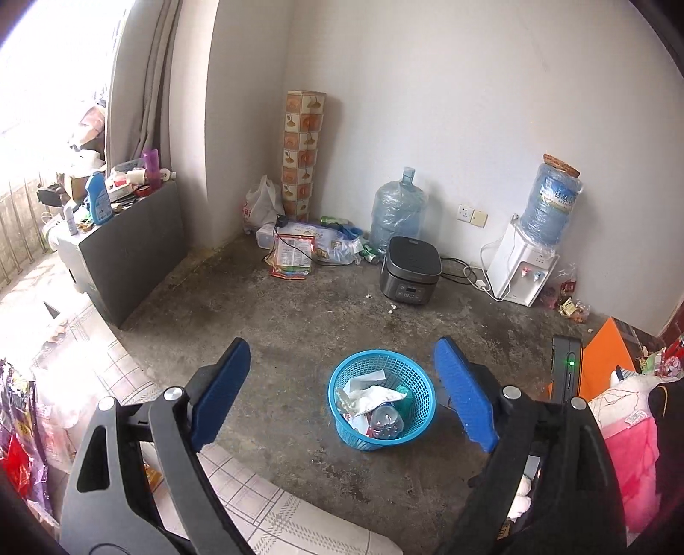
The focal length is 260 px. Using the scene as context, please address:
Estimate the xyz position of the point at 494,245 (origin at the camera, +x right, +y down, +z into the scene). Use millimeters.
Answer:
(895, -156, 1378)

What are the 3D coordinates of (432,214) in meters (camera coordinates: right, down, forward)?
(0.506, -0.329, 1.421)

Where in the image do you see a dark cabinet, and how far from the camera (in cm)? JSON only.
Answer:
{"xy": [128, 252], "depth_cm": 77.6}

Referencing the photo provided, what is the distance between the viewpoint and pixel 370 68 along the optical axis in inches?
42.21

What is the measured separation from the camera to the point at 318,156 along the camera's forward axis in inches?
56.81

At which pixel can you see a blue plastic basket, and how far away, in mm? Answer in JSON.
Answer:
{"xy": [421, 393], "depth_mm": 602}

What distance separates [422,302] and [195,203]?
46.36 inches

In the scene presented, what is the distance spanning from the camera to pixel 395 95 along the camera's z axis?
3.691 ft

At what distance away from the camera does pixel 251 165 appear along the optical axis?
4.212 ft

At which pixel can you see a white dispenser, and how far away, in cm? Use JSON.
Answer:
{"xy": [524, 273], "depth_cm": 114.9}

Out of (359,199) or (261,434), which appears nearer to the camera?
(261,434)

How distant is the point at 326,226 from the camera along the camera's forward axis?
4.890ft

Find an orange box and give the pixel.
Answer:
(605, 363)

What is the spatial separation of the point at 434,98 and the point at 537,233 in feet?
2.808

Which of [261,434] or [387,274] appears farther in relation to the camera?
[387,274]

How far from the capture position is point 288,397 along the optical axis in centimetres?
73.1

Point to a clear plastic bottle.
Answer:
(387, 423)

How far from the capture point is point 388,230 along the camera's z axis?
4.271 ft

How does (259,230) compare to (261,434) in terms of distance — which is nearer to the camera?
(261,434)

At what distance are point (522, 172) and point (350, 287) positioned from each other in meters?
1.112

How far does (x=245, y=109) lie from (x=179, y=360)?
1.170 metres

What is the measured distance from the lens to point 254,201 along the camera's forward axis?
1309mm

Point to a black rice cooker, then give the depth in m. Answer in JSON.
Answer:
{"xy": [409, 270], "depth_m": 1.015}
